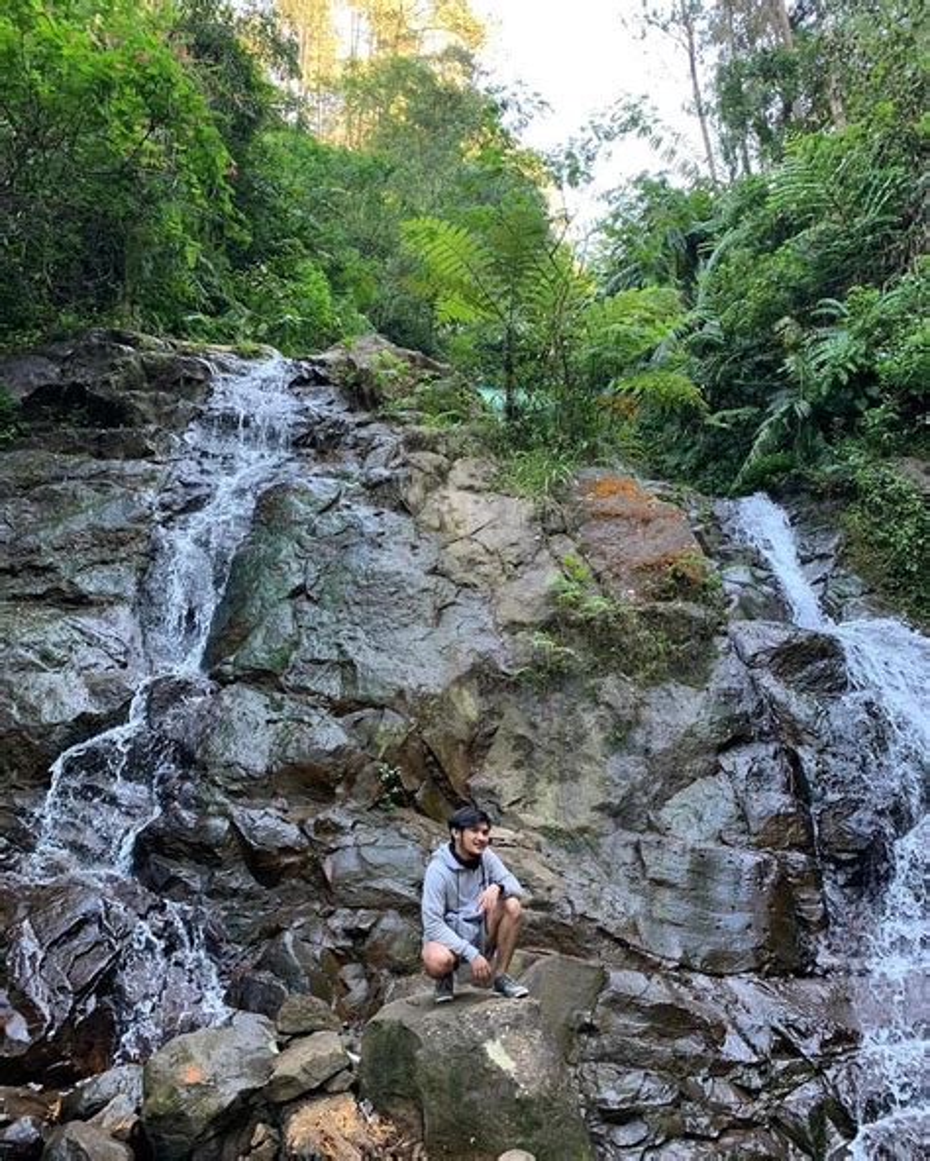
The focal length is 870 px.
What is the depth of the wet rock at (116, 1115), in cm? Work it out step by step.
Opposite edges: (127, 1094), (104, 1131)
Actual size ≈ 21.8 cm
Apparent size = √((127 - 104)² + (1131 - 1094)²) = 44 px
Depth = focal length · actual size / apparent size = 870 · 21.8 / 44 = 431.0 cm
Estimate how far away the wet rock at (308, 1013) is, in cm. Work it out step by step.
Opposite edges: (275, 1027), (339, 1018)
Actual size ≈ 35.9 cm
Apparent size = √((339 - 275)² + (1027 - 1018)²) = 65 px
Depth = focal length · actual size / apparent size = 870 · 35.9 / 65 = 480.5 cm
